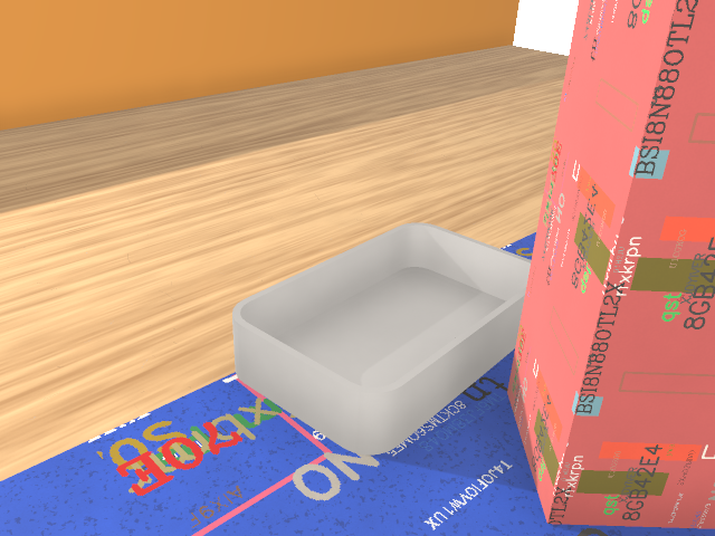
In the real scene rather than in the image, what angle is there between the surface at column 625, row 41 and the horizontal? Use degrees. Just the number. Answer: 90
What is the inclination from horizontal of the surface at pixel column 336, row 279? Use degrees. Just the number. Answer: 90
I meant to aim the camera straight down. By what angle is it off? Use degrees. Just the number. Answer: 62
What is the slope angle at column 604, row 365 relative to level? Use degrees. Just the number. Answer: 90
